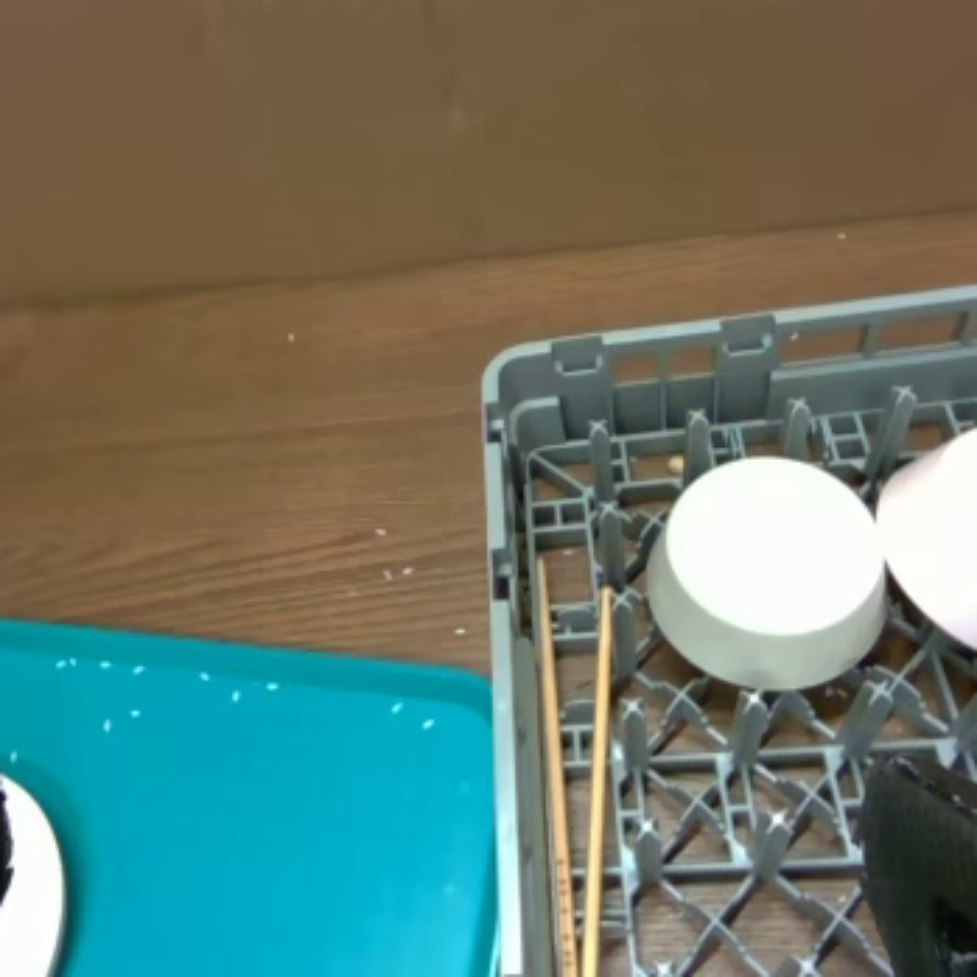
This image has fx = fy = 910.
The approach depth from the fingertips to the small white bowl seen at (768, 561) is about 30.0 cm.
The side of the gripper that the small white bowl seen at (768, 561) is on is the right.
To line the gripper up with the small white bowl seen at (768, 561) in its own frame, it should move 15.5 cm right and 14.5 cm down.
